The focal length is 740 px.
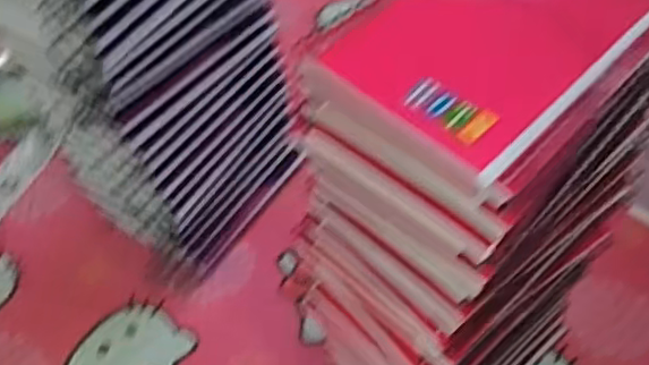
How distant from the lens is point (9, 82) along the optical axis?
640 mm

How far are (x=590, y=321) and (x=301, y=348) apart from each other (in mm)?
199

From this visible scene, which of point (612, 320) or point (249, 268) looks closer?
point (612, 320)

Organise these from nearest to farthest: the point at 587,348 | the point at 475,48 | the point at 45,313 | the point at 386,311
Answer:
1. the point at 475,48
2. the point at 386,311
3. the point at 587,348
4. the point at 45,313

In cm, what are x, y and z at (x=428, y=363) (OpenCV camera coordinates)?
(4.8, 8.3, 33.4)

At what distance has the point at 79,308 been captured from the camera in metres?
0.534

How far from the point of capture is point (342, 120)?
262 mm

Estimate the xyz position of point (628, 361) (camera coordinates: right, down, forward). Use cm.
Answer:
(20.2, 11.9, 47.1)

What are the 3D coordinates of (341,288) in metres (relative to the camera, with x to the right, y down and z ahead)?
(0.009, 0.052, 0.365)

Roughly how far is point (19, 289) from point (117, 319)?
3.01 inches

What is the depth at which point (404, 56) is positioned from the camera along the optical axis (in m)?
0.258

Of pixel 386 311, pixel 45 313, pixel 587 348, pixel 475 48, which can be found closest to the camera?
pixel 475 48

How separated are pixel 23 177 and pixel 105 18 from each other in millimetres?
275

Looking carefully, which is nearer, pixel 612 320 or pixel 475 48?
pixel 475 48

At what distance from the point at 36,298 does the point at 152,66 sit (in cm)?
21.2

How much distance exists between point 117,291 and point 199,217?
0.266 feet

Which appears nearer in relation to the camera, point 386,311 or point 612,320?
point 386,311

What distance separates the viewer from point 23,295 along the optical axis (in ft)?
1.794

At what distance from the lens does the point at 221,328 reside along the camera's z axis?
1.697ft

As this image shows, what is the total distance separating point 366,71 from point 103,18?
177 millimetres

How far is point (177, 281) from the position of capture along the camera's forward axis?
53.7 cm

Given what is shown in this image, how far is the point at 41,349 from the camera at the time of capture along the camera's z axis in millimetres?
518

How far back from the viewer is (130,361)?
0.508 metres
